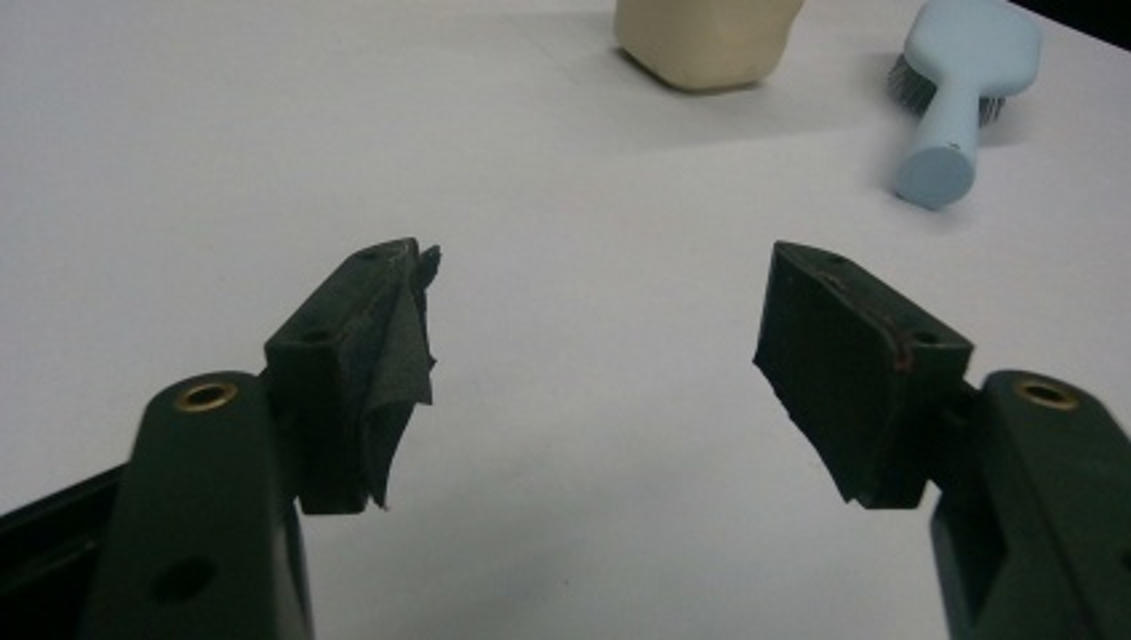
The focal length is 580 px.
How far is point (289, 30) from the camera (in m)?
0.311
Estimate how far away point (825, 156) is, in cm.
29.1
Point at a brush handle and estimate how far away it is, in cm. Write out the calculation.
Pixel: (937, 166)
Endpoints: (915, 133), (976, 161)
Span in pixels = sqrt((976 - 915)^2 + (161 - 133)^2) = 67 px
Real span ≈ 2.8 cm
Distance from the camera = focal length * real span / span in pixels = 580 * 2.8 / 67 = 24.2 cm
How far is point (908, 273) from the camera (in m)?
0.229
